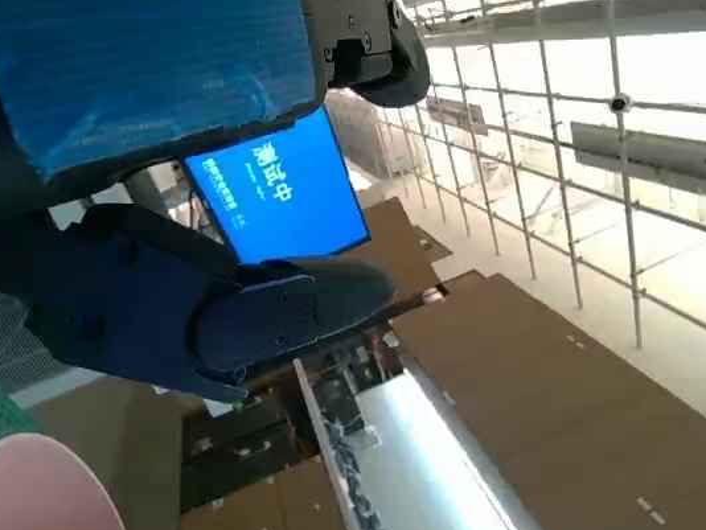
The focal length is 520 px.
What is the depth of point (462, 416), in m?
2.663
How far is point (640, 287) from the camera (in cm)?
364.3
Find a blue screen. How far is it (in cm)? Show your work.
Pixel: (278, 198)
Endpoints: (219, 222), (347, 173)
Size in pixels = sqrt((347 - 219)**2 + (222 - 173)**2) = 137 px
Actual size ~ 34.9 cm
Distance = focal length * actual size / size in pixels = 520 * 34.9 / 137 = 132.5 cm
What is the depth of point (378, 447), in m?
3.151
